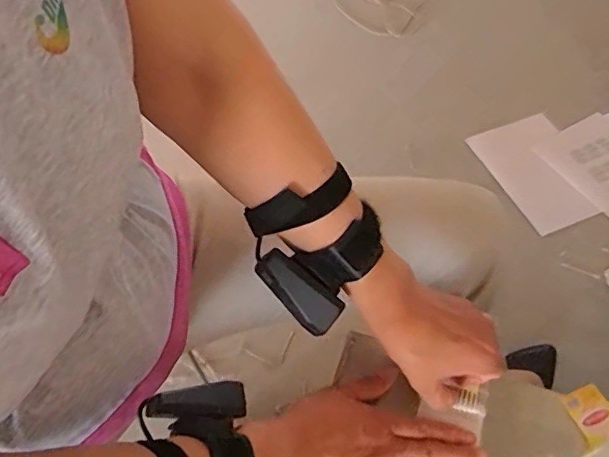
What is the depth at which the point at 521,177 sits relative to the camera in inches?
47.55

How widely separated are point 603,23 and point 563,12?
0.115 m

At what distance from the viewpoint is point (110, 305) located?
0.356 metres

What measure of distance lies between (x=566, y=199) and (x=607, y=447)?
0.799m

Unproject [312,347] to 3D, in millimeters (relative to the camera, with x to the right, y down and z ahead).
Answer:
(14, 216, 992)

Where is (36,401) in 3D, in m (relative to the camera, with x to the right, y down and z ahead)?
(-0.164, 0.106, 0.335)

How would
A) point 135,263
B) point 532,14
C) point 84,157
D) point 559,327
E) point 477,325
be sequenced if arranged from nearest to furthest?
point 84,157, point 135,263, point 477,325, point 559,327, point 532,14

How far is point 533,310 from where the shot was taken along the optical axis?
1.056 metres

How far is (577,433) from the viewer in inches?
19.70

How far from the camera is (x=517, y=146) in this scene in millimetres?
1256

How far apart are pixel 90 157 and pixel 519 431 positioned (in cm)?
45.2

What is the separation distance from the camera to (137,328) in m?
0.377

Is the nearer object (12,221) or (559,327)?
(12,221)

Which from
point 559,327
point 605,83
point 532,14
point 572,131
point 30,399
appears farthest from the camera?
point 532,14

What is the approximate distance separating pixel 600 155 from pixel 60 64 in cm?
131.3

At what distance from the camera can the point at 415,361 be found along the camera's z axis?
1.439 feet

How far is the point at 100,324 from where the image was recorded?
0.353 m

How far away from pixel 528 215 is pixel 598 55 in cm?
65.8

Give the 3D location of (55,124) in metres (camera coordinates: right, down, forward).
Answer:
(-0.099, -0.041, 0.217)

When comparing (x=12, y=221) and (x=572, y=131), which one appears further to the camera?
(x=572, y=131)

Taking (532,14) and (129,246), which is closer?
(129,246)

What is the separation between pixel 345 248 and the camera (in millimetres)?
399

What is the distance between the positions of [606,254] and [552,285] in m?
0.130
